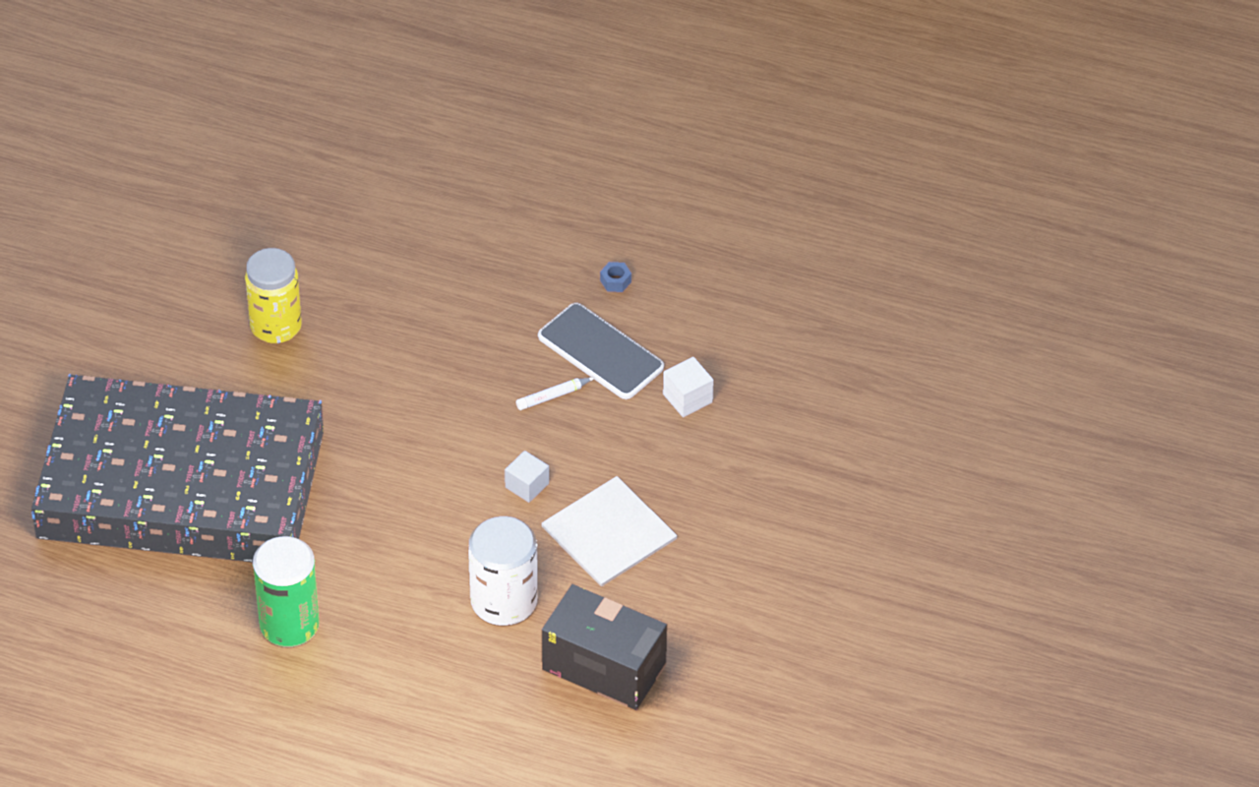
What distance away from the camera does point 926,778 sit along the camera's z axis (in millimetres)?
4509

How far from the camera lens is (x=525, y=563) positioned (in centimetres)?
455.9

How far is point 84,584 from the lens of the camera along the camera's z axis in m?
4.667

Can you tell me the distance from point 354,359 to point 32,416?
14.90 inches

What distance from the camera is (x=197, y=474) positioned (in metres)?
4.696

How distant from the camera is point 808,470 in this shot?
477.8cm

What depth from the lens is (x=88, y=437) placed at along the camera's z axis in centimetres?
472.9

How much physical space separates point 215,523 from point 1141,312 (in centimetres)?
113.0

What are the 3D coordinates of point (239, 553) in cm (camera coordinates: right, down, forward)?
(-43.7, 17.9, 467.7)

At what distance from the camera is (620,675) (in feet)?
14.852

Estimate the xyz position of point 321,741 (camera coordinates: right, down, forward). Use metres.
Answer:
(-0.335, 0.378, 4.534)

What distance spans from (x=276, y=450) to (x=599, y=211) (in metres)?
0.554

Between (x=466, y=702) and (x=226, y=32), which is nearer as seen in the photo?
(x=466, y=702)

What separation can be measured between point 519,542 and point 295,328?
47.9 centimetres

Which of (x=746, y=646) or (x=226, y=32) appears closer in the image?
(x=746, y=646)

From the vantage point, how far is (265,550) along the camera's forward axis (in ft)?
14.915
